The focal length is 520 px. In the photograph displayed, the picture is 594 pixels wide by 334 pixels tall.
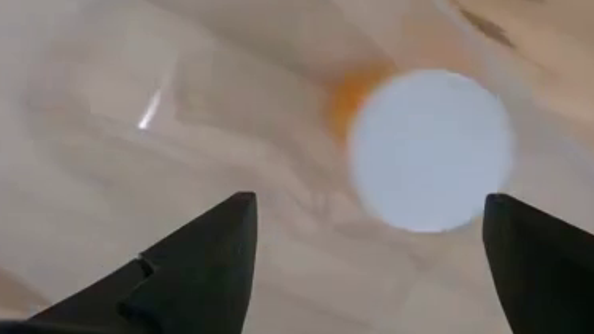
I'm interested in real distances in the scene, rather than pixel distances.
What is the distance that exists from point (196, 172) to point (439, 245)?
10.8 cm

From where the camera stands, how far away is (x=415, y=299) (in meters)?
0.231

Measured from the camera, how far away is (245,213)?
0.314 ft

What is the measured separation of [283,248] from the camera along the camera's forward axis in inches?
8.71

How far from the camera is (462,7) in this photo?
0.638ft

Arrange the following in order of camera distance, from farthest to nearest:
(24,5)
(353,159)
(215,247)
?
(24,5), (353,159), (215,247)

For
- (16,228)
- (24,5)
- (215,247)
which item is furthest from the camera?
(16,228)

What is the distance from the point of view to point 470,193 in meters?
0.142

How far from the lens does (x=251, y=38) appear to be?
7.72 inches

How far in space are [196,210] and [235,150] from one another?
3.0 cm

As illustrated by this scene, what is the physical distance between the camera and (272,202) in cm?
21.5

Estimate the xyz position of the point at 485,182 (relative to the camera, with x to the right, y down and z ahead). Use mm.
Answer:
(53, 4, 141)

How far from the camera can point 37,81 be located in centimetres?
19.9

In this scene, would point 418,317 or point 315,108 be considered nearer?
point 315,108

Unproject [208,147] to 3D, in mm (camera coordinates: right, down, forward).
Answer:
(-35, -8, 208)

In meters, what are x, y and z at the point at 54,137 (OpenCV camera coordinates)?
(-0.094, -0.012, 0.205)

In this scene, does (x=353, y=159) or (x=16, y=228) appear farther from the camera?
(x=16, y=228)

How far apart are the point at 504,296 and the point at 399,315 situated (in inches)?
5.62

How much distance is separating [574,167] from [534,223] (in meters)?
0.151

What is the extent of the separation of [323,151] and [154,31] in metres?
0.080

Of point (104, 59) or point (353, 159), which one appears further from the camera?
point (104, 59)

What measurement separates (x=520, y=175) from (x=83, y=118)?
18.0 centimetres

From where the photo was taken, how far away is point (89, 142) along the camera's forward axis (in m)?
0.206
